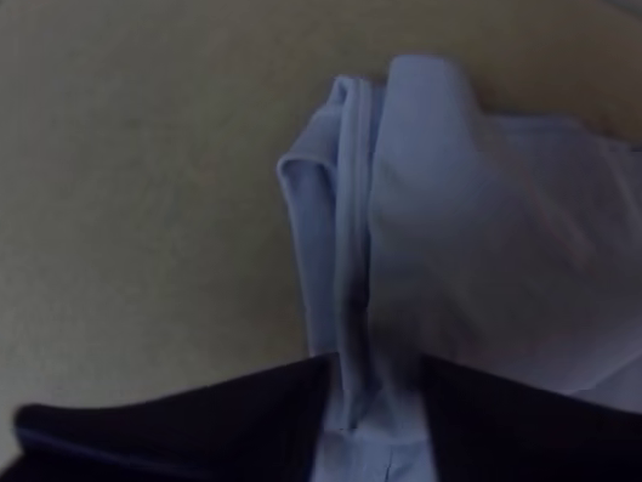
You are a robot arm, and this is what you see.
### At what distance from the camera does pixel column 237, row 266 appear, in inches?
Approximately 6.2 in.

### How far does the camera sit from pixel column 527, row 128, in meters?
Looks like 0.174 m.

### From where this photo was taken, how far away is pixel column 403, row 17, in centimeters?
It's about 21.6 cm away.

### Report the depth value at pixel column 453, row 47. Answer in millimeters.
Roughly 208 mm from the viewpoint.

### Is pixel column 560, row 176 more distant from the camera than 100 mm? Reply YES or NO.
YES.

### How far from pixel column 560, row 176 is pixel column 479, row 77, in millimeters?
Roughly 72 mm.

